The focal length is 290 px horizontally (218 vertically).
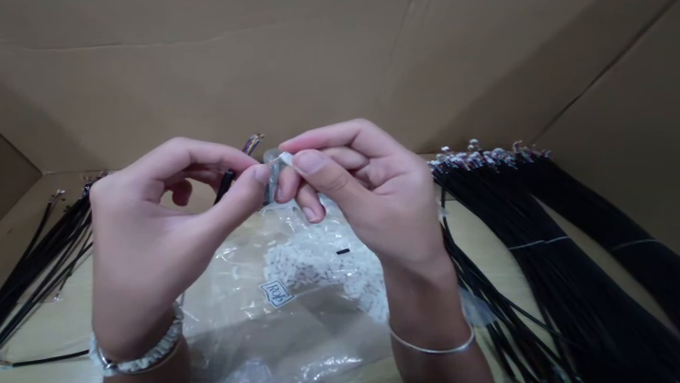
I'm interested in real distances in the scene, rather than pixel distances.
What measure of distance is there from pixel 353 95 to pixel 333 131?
439mm

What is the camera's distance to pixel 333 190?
154 mm

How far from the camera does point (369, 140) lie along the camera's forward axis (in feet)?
0.519

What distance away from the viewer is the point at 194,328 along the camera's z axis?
1.076 ft

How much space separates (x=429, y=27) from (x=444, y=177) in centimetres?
32.7

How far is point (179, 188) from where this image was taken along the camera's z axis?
0.165m

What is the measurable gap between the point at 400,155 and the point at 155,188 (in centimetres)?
12.2

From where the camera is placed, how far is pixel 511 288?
0.464 metres

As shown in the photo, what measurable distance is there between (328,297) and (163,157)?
0.362m

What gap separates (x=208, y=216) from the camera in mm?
124

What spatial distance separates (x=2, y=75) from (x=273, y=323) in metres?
0.621

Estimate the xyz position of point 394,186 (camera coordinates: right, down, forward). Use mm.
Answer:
(27, -4, 164)

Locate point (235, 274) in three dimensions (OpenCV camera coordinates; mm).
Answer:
(-149, 160, 397)

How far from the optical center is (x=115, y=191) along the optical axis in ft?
0.333

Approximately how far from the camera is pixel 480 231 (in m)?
0.557

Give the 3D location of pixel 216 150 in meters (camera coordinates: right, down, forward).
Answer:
(-0.061, -0.027, 0.133)

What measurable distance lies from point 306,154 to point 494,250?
1.551 feet

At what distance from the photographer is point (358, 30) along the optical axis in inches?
17.39
